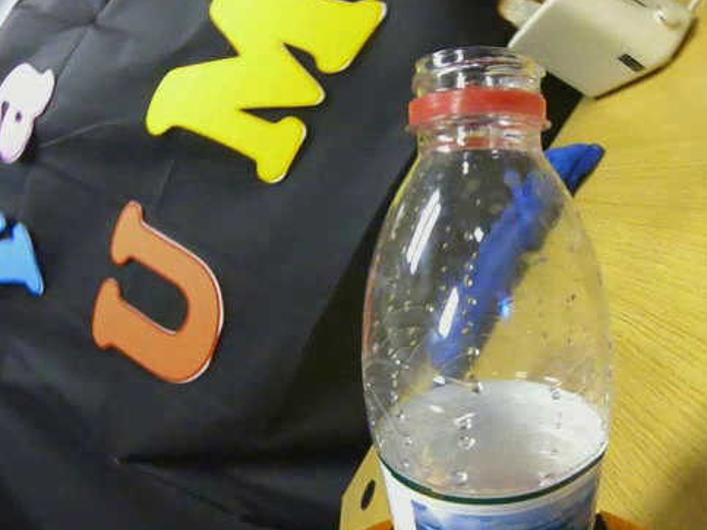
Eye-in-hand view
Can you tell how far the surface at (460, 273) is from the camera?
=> Approximately 9.1 cm
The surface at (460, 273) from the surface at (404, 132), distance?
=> Approximately 58.8 cm
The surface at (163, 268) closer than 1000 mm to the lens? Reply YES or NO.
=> YES
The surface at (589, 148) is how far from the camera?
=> Approximately 43.9 cm
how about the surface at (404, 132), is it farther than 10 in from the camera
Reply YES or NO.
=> YES
